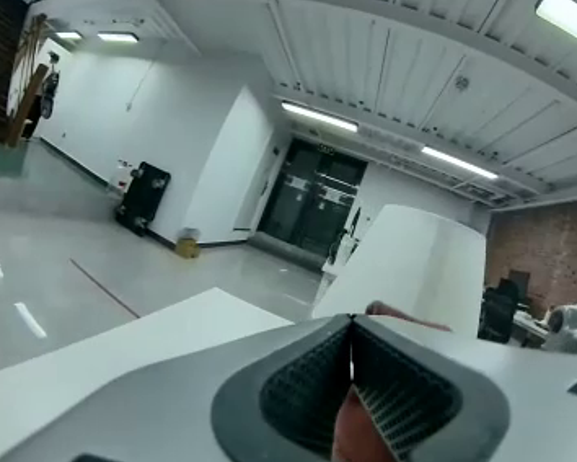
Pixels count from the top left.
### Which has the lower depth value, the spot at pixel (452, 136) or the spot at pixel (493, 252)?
the spot at pixel (452, 136)

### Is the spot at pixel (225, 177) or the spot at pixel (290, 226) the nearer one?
the spot at pixel (225, 177)

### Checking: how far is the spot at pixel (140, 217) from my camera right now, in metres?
around 3.11 meters

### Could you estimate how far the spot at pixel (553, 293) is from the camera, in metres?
around 2.01 meters

